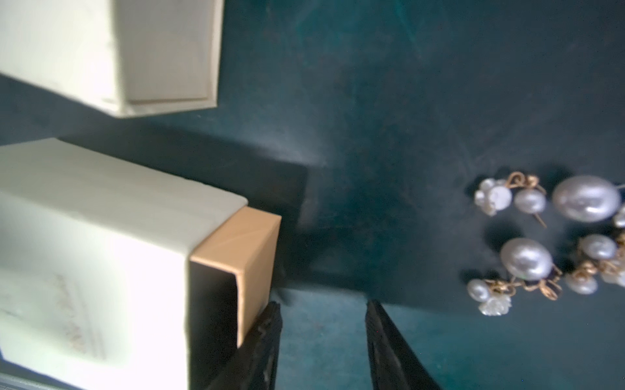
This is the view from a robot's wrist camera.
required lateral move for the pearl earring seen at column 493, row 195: right
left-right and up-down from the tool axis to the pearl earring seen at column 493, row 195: 6.2 cm right / 5.3 cm up
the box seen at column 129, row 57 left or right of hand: left
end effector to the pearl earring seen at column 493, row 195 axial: 0.6 cm
